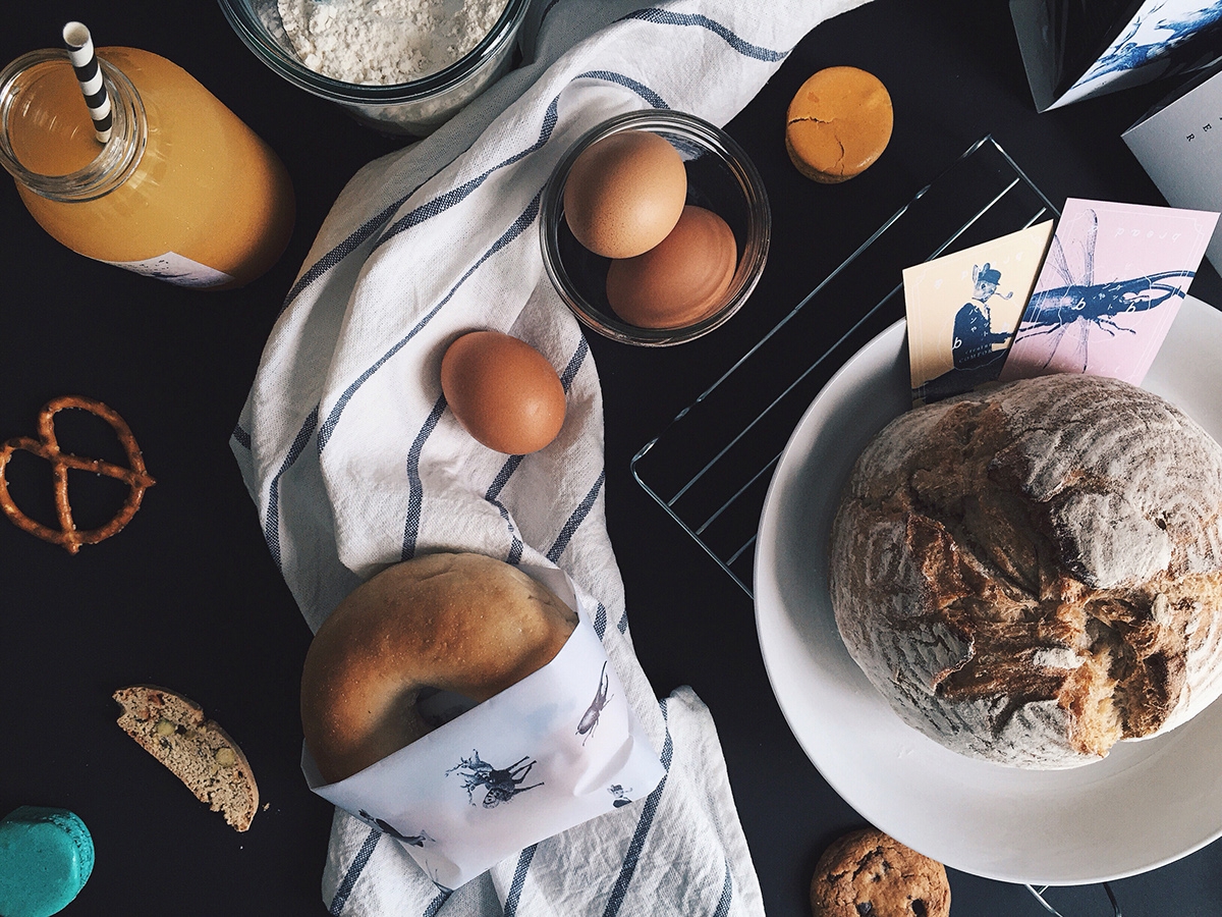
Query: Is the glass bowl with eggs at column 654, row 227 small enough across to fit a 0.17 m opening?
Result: yes
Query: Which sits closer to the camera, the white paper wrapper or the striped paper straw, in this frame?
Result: the striped paper straw
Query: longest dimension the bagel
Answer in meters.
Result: 0.11 m
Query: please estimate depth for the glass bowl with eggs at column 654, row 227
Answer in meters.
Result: 0.47 m
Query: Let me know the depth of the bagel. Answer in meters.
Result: 0.48 m
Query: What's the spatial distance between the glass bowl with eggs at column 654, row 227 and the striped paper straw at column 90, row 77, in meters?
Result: 0.21 m
